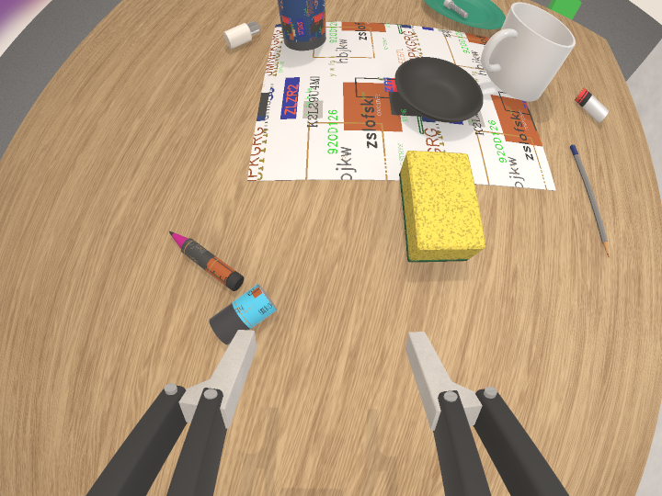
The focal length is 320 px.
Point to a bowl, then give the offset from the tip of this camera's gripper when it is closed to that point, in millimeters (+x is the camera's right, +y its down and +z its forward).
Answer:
[439,89], offset (124, -224, 187)

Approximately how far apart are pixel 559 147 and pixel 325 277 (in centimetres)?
32.1

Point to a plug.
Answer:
[241,34]

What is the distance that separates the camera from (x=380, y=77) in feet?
1.094

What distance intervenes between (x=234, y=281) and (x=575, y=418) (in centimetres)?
35.0

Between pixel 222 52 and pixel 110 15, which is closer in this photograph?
pixel 222 52

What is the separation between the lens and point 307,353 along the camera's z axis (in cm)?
24.9

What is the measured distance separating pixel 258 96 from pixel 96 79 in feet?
1.016

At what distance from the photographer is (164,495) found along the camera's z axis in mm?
206

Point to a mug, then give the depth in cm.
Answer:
(527, 51), 26.2 cm

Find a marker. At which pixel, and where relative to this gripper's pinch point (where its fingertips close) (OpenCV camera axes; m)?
(209, 262), offset (-0.103, -0.030, 0.120)

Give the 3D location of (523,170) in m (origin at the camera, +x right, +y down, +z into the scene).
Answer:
(0.208, -0.084, 0.296)

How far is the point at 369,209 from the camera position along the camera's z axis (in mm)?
284

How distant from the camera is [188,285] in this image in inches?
10.48

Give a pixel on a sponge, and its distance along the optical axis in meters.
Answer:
[439,208], 0.240 meters

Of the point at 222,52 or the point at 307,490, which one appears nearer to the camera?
the point at 307,490

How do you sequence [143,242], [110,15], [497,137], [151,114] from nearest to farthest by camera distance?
[143,242], [497,137], [151,114], [110,15]

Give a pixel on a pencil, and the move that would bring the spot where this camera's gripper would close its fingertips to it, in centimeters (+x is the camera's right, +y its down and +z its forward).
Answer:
[590,197], offset (30.0, -10.0, 14.5)

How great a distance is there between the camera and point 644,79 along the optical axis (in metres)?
0.399

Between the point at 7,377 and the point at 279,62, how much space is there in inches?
21.05

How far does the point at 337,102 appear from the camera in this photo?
0.322 metres

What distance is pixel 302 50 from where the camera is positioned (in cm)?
35.0

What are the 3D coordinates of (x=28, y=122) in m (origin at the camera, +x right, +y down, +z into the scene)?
(-0.532, -0.220, 0.351)
